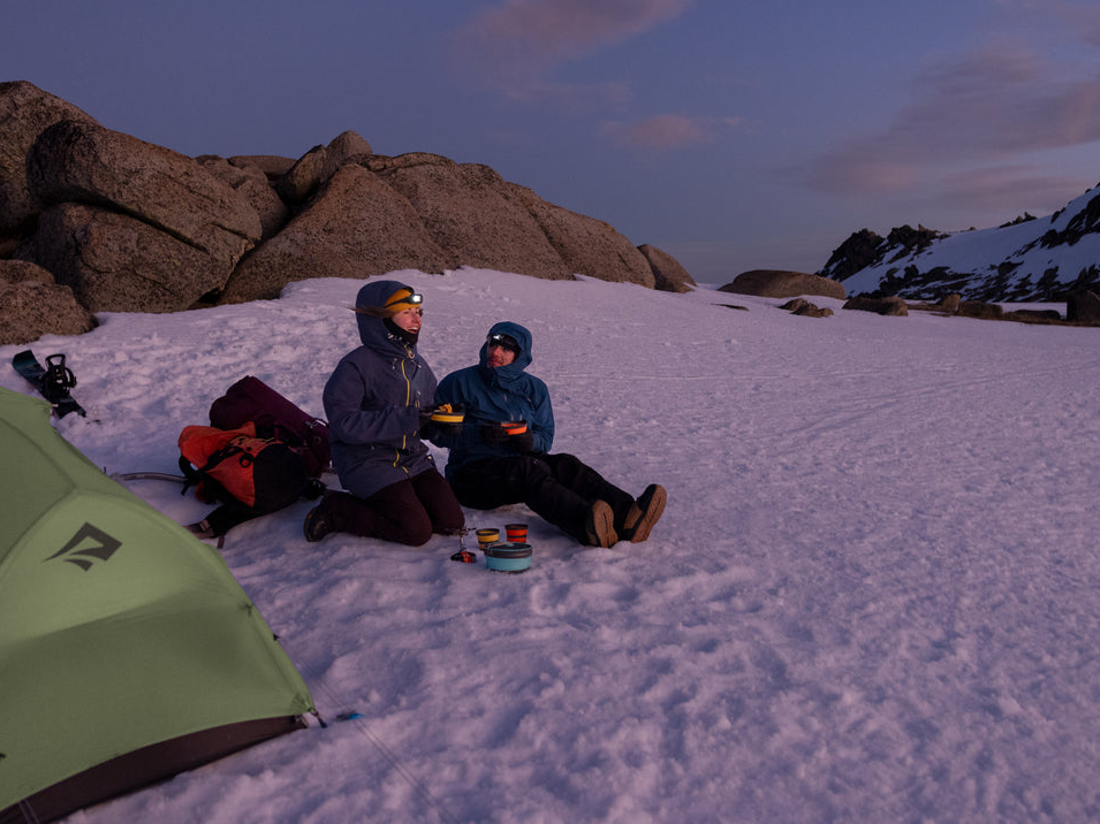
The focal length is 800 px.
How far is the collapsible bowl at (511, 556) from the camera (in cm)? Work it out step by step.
Edges: (484, 555), (531, 557)
True span ~ 28.0 cm
Span in pixels = sqrt((531 - 484)**2 + (557 - 555)**2) = 47 px
Depth = focal length * true span / span in pixels = 800 * 28.0 / 47 = 476.6 cm
